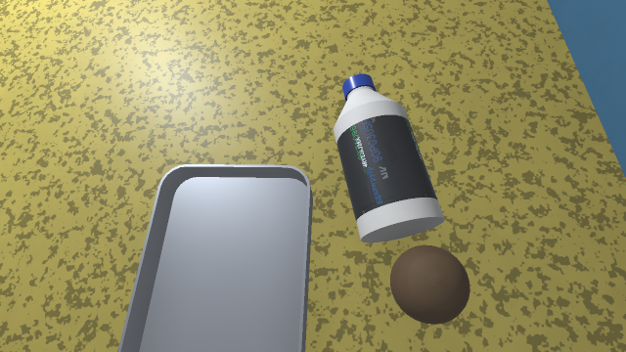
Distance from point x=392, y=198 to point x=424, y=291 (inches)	2.6 in
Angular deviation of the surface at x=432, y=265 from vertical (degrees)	69°
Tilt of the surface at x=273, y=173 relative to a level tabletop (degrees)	89°
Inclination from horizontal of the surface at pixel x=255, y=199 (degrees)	0°
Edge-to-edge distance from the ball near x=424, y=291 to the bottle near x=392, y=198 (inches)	0.5 in
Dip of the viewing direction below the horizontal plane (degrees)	67°
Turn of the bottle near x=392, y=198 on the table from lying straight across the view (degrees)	79°
